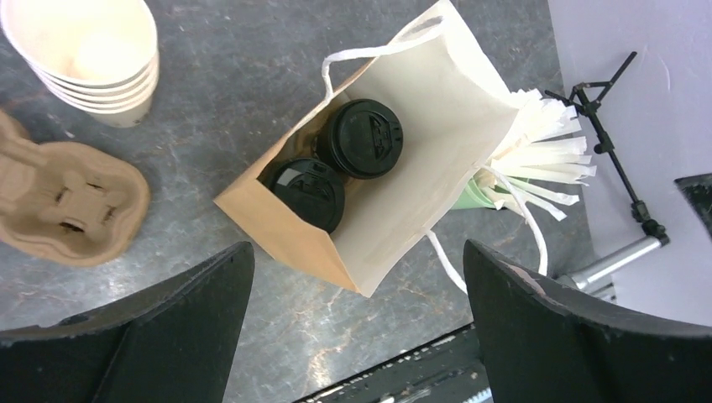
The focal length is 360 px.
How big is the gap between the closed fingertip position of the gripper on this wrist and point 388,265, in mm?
107

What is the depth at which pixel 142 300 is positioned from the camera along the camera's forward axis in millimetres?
86

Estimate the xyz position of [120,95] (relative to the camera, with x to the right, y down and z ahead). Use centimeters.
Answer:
(-19.4, -8.6, 28.9)

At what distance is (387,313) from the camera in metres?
0.550

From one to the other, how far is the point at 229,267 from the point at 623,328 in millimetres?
106

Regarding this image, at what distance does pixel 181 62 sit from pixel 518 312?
0.482m

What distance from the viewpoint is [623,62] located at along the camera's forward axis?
69.9cm

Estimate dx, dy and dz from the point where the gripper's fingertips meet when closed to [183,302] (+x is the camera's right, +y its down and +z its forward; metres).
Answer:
(-0.042, 0.006, -0.061)

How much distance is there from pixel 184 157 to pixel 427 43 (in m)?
0.311

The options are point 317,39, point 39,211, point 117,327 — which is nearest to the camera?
point 117,327

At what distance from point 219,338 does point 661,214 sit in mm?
863

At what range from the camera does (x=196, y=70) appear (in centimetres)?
45.1

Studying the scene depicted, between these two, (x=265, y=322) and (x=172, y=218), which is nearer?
(x=172, y=218)

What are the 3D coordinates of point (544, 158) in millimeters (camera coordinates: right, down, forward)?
(225, -55, 444)

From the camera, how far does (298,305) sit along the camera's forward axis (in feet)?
1.609

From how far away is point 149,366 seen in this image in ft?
0.245

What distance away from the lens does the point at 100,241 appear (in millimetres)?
355

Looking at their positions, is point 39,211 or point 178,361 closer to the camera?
point 178,361

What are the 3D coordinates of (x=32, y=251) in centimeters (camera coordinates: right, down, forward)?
(-28.6, 4.2, 31.2)

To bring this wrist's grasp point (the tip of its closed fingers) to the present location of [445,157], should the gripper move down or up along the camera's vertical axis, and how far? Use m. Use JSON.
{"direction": "up", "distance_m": 0.062}

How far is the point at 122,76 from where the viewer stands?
0.265 meters

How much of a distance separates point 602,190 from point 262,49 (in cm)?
73.5

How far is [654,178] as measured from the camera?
0.698 m

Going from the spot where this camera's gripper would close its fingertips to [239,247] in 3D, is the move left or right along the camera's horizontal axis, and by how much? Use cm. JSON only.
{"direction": "left", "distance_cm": 4.3}

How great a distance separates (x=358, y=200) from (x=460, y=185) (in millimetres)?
161

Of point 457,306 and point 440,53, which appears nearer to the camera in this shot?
point 440,53

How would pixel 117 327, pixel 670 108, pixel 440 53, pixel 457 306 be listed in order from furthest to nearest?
pixel 670 108
pixel 457 306
pixel 440 53
pixel 117 327
